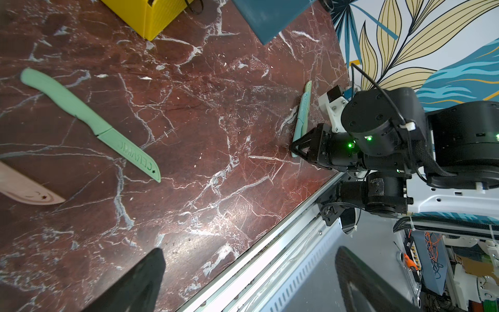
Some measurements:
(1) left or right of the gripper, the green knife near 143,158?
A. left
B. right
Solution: A.
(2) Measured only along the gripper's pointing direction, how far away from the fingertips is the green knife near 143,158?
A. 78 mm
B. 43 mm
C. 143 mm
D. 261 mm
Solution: C.
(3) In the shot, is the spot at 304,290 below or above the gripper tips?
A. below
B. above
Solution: A.
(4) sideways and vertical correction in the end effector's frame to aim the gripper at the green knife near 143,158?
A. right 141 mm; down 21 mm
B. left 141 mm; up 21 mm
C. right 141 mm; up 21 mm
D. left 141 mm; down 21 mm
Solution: D.
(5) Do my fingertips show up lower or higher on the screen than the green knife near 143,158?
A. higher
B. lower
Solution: B.
